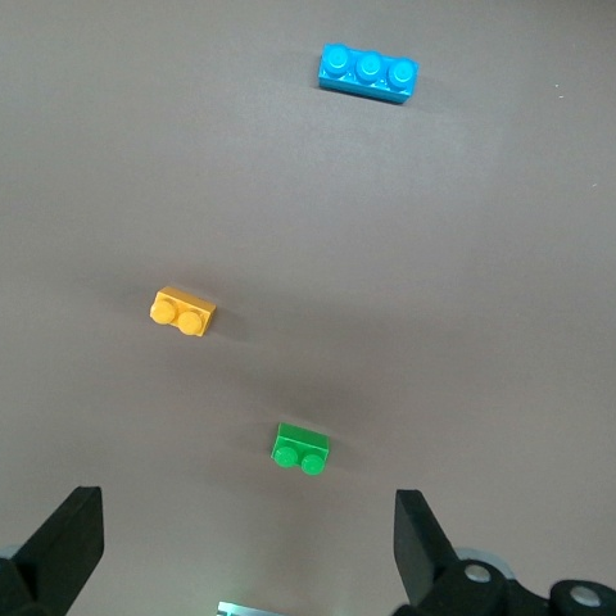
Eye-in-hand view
- Supposing the image were spun a quarter turn twice, would the yellow block at 184,312 lie to the right or left of the green brick at 300,449?
- Right
- If the blue three-stud brick at 368,72 is towed to the right on screen, is it being pulled toward the yellow block at 184,312?
- No
- Using the usual image convention with the origin at the top-left corner, which has a greater row index: the green brick at 300,449 or the blue three-stud brick at 368,72?
- The green brick
